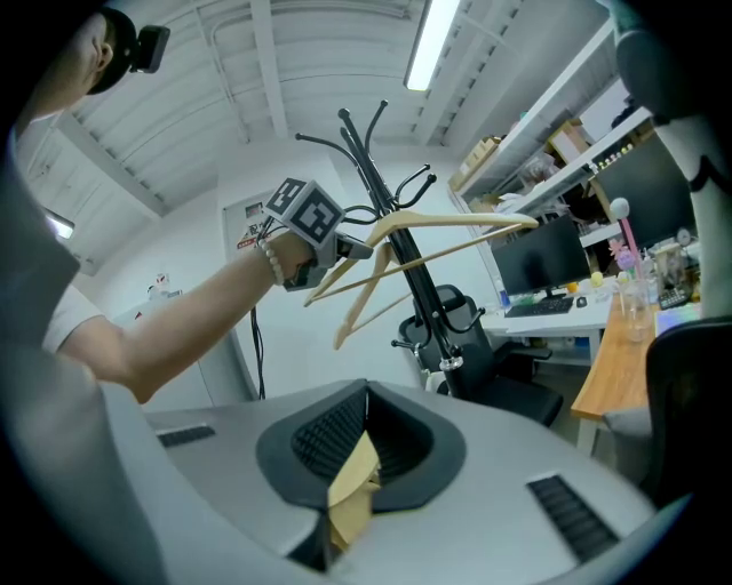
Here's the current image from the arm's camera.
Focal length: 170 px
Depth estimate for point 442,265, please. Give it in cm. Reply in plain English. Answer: Point 442,265 is at a depth of 133.0 centimeters.
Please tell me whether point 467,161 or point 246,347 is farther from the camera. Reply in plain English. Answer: Between point 467,161 and point 246,347, the more distant from the lens is point 467,161.
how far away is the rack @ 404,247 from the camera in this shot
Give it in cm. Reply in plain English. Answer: Along the camera's viewing axis, the rack @ 404,247 is 39.6 centimeters out.
